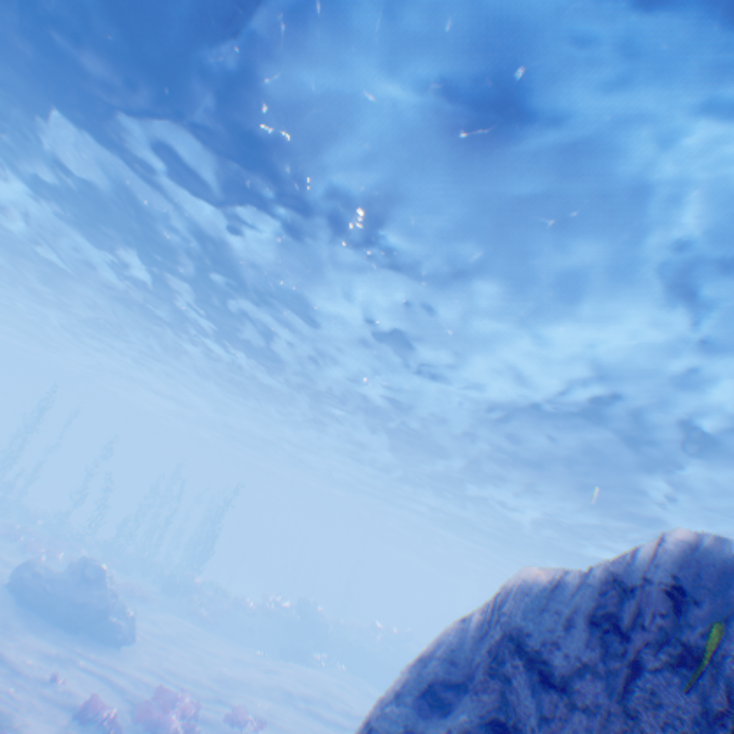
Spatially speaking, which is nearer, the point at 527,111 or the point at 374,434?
the point at 527,111

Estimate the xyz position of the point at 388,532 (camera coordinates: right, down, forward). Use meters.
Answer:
(2.15, 19.95, 71.67)

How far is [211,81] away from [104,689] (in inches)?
660

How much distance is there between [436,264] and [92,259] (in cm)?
1656

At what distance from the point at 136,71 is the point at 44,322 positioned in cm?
3604

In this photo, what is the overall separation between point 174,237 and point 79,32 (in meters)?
7.73

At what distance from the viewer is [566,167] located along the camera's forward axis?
941cm

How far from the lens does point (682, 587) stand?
4515mm

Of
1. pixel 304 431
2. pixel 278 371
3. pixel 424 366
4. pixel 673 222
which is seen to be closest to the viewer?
pixel 673 222

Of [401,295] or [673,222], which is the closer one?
[673,222]

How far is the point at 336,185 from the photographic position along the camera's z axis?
11976 millimetres

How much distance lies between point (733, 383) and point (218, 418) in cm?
4004

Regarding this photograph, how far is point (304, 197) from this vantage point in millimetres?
12829

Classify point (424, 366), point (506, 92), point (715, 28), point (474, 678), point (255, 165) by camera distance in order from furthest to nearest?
point (424, 366), point (255, 165), point (506, 92), point (715, 28), point (474, 678)

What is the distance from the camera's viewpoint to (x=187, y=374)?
36.5 metres

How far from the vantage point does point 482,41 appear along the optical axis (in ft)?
25.6

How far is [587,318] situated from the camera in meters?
13.2

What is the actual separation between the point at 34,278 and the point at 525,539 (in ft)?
114

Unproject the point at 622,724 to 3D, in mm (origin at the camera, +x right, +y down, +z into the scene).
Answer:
(1620, 2299, 4115)

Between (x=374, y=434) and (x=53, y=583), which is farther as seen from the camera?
(x=374, y=434)

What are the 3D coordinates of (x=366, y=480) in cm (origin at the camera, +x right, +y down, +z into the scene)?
(-37, 849, 4441)

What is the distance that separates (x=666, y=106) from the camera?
7.87 m

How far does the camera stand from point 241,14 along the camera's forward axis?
8.66 m
